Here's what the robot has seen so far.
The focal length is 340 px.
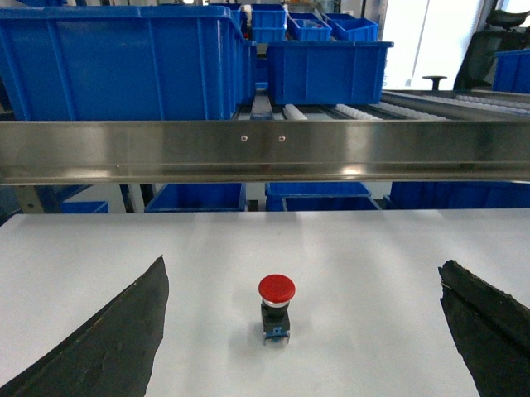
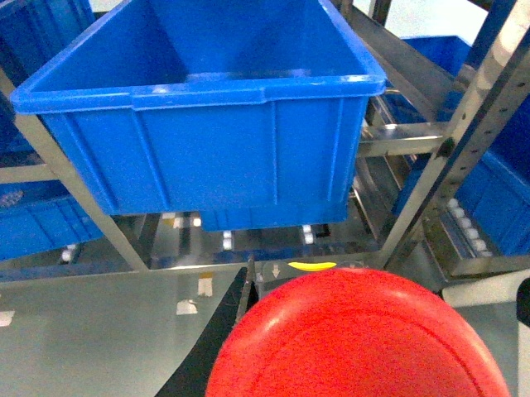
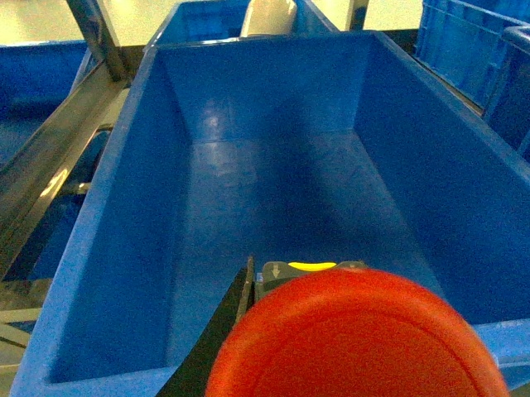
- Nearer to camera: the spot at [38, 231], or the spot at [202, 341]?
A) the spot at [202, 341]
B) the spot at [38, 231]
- A
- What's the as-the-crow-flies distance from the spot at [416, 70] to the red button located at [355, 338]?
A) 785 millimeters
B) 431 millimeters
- B
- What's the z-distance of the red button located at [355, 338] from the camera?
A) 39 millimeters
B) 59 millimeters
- B
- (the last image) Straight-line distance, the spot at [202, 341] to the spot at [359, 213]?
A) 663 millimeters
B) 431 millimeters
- B
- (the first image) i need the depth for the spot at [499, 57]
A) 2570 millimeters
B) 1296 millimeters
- B
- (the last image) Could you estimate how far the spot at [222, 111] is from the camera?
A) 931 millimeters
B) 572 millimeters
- B
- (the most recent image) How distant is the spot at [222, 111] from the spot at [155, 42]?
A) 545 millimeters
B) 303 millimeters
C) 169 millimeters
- C
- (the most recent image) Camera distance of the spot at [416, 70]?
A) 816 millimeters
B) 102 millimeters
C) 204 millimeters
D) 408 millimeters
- D
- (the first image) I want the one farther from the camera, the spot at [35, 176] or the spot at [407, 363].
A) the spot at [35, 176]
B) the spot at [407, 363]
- A
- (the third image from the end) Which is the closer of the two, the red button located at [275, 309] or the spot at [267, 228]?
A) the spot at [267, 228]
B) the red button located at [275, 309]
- B
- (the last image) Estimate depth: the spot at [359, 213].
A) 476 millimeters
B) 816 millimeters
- A
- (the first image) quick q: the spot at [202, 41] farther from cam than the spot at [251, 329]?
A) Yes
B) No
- A
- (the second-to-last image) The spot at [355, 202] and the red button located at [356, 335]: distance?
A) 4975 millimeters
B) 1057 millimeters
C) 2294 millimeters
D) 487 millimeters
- B
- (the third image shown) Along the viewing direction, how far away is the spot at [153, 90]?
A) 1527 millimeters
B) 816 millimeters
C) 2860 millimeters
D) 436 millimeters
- D
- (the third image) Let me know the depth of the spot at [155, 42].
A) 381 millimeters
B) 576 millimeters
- B
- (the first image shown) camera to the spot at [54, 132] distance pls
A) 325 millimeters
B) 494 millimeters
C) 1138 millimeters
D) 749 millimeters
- B
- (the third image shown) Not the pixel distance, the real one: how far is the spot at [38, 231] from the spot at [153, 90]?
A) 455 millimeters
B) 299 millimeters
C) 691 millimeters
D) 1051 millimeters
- B
